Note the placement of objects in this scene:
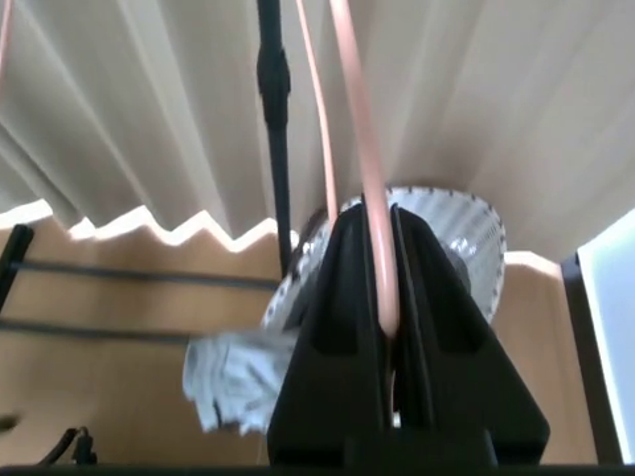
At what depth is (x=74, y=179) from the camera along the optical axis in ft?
3.27

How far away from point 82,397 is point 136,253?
34.6 cm

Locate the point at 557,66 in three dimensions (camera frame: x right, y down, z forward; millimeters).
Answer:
(384, -274, 658)

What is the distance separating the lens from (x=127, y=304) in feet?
3.48

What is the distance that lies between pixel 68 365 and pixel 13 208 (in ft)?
1.37

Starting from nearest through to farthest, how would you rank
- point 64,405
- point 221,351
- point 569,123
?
point 221,351 < point 569,123 < point 64,405

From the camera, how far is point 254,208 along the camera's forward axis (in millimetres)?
1110

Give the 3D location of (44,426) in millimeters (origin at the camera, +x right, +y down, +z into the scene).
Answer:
(-582, 404, 951)

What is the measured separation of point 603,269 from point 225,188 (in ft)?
3.02

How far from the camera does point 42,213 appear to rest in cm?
112.1

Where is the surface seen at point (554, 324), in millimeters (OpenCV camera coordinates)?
(634, 232, 1101)

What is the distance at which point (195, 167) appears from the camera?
3.154 ft

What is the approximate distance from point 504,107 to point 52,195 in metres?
0.99

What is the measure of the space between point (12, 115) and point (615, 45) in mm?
1020

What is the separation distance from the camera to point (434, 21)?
649mm

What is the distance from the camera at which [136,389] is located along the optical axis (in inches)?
38.92

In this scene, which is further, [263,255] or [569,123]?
[263,255]

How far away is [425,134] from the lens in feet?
2.68

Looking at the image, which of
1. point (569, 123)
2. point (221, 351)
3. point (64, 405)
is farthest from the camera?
point (64, 405)

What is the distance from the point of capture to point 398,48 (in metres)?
0.68

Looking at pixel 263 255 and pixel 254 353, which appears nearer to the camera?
pixel 254 353

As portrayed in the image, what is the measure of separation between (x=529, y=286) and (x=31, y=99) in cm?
120.4
